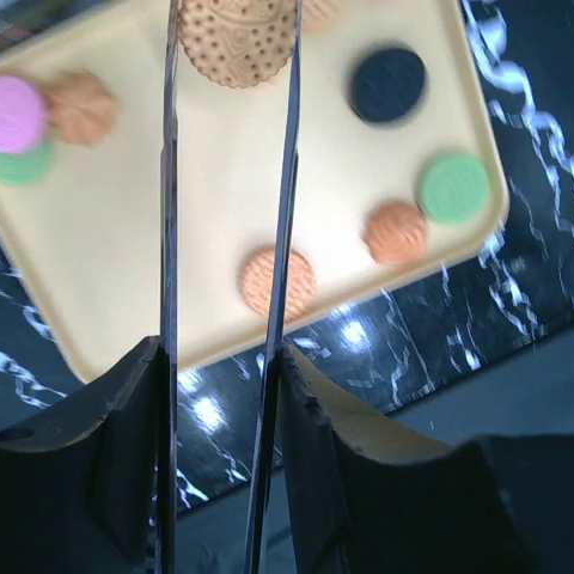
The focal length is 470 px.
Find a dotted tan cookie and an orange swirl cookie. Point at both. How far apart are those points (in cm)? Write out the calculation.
Dotted tan cookie: at (238, 42), depth ~ 18.8 cm
Orange swirl cookie: at (395, 236), depth ~ 29.5 cm
Difference in the image plane ~ 12.1 cm
Depth difference = 29.5 - 18.8 = 10.7 cm
Straight-line distance = sqrt(difference in the image plane**2 + depth difference**2) = sqrt(12.1**2 + 10.7**2) = 16.2 cm
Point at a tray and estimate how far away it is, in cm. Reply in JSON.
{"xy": [78, 232], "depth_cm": 30.2}
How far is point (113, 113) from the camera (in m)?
0.282
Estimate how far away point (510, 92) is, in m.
0.292
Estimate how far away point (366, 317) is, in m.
0.326
